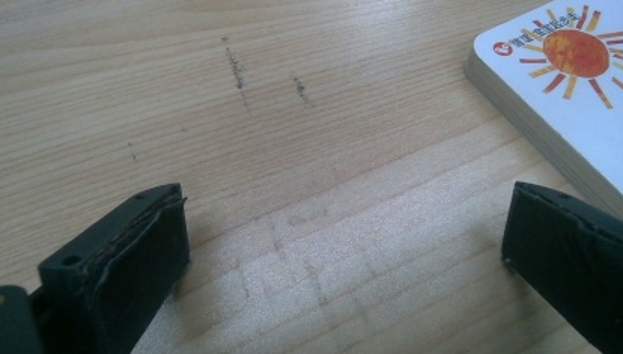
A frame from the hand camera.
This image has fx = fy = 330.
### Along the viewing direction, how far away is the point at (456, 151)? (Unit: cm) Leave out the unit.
11.2

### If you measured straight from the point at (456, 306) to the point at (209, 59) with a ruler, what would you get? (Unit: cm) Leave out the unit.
12.3

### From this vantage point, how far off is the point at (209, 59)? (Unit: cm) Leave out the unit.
13.1

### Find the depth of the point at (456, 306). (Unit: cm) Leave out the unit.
9.0

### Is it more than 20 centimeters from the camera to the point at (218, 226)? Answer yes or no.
no

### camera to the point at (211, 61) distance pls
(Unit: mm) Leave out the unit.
131

